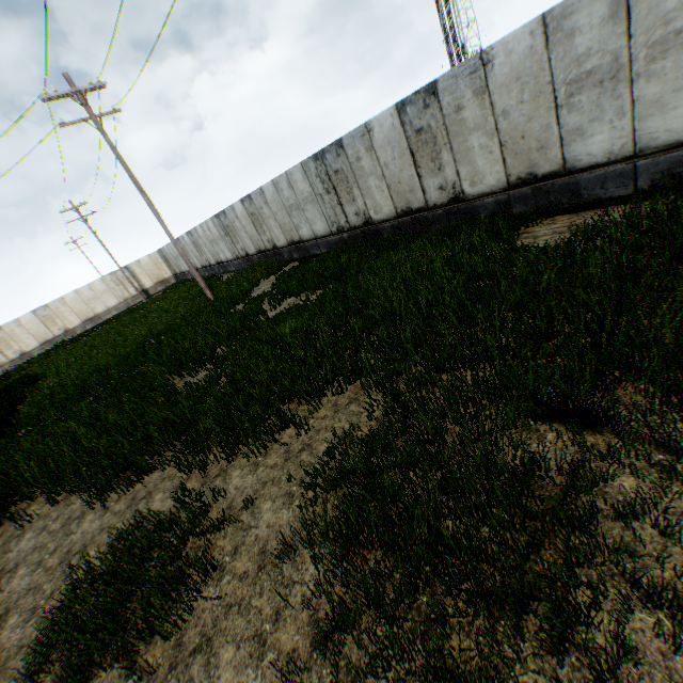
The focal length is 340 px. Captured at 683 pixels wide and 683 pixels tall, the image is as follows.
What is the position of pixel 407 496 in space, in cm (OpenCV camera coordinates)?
(60, 143, 314)

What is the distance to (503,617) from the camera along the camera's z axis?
7.77 ft

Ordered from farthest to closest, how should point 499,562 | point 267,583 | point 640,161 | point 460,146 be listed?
point 460,146 → point 640,161 → point 267,583 → point 499,562

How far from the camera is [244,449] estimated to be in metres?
5.37

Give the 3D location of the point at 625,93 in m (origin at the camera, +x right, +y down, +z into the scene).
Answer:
(5.13, -4.47, 6.16)

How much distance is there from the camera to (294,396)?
235 inches

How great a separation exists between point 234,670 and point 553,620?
97.9 inches

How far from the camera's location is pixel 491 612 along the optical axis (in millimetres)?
2348

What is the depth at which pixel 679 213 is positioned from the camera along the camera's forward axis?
4941 millimetres

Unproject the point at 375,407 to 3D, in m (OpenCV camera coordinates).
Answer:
(0.48, 0.94, 4.90)

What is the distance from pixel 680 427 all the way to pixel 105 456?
8.28m

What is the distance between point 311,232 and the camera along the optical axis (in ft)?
49.7

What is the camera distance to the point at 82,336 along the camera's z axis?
29500 mm

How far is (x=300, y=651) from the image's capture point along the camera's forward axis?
107 inches

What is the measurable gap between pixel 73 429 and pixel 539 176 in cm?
1289

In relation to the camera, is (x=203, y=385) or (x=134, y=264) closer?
(x=203, y=385)

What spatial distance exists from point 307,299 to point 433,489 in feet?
26.0

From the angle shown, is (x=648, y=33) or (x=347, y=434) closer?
(x=347, y=434)

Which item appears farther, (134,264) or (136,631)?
(134,264)

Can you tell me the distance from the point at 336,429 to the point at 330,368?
1.38 meters

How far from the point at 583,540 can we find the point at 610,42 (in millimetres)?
8041

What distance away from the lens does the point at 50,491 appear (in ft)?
22.0

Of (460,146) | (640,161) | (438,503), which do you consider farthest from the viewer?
(460,146)
